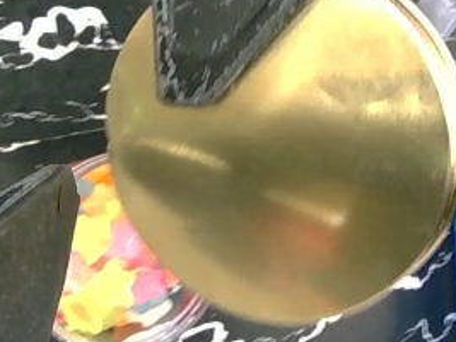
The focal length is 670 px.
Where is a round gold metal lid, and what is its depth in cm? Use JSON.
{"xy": [291, 197], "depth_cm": 14.4}
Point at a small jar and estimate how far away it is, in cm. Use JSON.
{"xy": [123, 306], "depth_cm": 29.3}
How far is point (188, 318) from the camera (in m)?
0.317
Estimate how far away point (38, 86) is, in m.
0.324
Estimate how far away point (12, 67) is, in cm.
31.9
